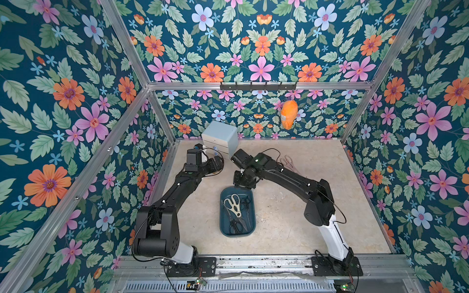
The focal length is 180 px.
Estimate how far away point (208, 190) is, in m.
0.997
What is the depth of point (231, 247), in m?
0.808
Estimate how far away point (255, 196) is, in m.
0.965
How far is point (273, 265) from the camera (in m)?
0.764
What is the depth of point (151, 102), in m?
1.009
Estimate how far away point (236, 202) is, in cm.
91.9
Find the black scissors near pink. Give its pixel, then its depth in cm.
(246, 200), 93.4 cm
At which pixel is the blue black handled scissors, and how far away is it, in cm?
(233, 227), 84.6 cm
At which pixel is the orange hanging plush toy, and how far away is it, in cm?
(289, 114), 98.8 cm
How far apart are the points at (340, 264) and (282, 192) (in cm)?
40.8
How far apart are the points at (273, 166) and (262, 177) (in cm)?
5.8
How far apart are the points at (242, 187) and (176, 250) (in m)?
0.358
